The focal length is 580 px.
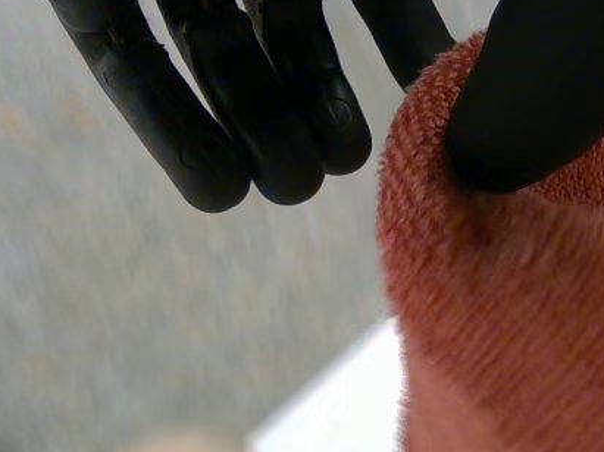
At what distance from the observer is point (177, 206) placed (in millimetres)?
652

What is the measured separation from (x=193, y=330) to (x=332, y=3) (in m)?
0.405

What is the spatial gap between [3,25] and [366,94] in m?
0.383

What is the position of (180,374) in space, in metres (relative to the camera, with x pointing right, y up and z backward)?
(-0.139, -0.172, -0.684)

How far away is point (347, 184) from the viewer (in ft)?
2.216

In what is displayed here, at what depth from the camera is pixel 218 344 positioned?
2.245 ft

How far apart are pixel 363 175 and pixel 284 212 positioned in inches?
4.04

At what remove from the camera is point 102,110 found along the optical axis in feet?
2.048

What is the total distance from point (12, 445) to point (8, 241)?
0.230 metres

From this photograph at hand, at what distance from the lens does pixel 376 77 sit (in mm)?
663

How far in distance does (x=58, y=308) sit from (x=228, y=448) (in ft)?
1.231

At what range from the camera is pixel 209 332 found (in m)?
0.681

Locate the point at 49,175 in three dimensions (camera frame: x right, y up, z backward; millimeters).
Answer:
(-264, 54, -629)

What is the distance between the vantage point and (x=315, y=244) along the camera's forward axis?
68.2 cm

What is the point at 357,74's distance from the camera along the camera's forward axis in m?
0.659

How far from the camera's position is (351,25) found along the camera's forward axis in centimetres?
64.8

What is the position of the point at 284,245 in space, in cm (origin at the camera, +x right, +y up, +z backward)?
(-1.9, -2.3, -67.6)

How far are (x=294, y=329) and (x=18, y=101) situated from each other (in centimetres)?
38.6
